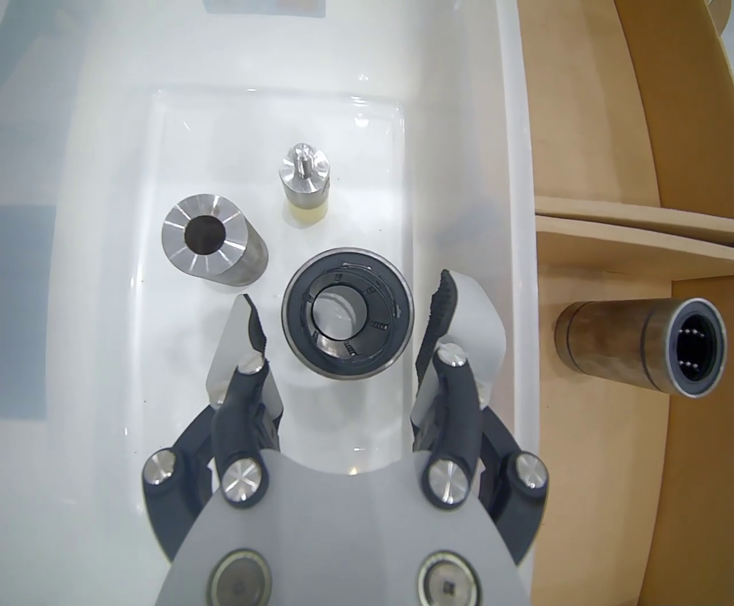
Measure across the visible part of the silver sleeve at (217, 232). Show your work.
True size ≈ 3.7 cm
Endpoints: (205, 278), (227, 199)
Size in pixels = √((227 - 205)² + (278 - 199)²) = 82 px
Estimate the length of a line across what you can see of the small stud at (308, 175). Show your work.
True size ≈ 2.4 cm
Endpoints: (279, 174), (329, 176)
Size in pixels = √((329 - 279)² + (176 - 174)²) = 50 px
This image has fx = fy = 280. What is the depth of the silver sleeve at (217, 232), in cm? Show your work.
Distance = focal length × true size / size in pixels = 280 × 3.7 / 82 = 12.6 cm
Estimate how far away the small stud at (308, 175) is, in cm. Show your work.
Distance = focal length × true size / size in pixels = 280 × 2.4 / 50 = 13.4 cm
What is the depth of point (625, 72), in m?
0.21
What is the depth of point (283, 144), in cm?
18.0
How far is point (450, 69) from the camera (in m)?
0.13
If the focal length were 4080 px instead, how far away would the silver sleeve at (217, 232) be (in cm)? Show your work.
Distance = focal length × true size / size in pixels = 4080 × 3.7 / 82 = 184.1 cm
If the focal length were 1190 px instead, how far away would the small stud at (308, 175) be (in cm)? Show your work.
Distance = focal length × true size / size in pixels = 1190 × 2.4 / 50 = 57.1 cm
